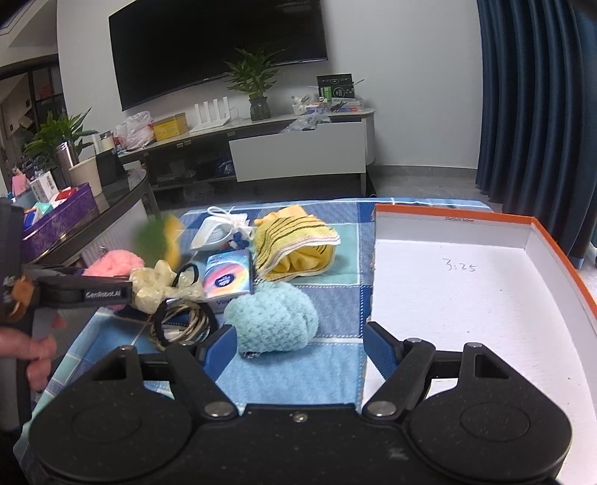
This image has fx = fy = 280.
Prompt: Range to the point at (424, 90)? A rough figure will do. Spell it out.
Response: one hundred twenty centimetres

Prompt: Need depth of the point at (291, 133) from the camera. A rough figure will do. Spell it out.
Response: one hundred six centimetres

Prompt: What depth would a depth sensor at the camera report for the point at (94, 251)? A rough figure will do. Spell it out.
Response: forty-eight centimetres

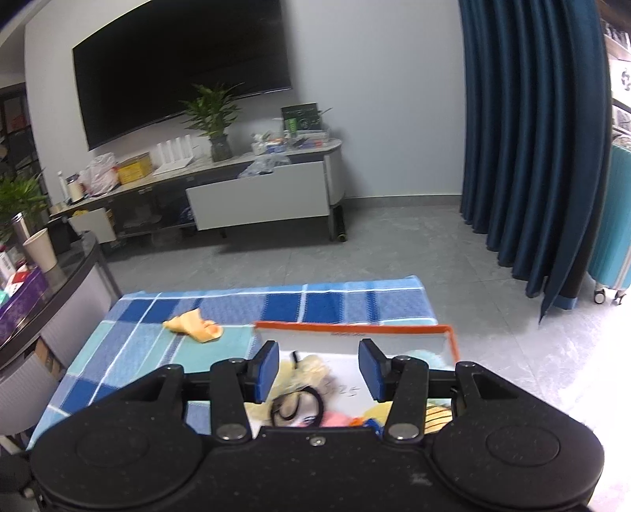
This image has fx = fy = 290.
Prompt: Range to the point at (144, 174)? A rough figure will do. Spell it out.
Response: one hundred thirty-six centimetres

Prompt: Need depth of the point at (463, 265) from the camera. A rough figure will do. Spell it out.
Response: one hundred eight centimetres

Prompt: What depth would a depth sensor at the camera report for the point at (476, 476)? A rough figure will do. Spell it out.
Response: four centimetres

